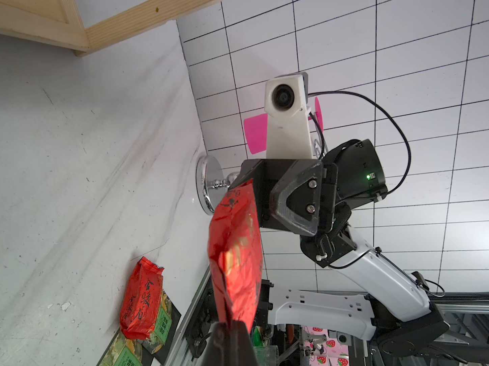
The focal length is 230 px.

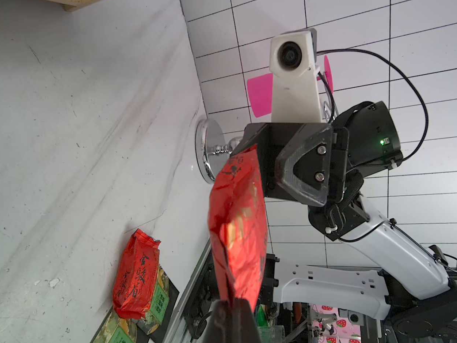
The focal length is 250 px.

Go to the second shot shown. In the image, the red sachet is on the left.
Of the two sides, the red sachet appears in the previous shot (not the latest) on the left.
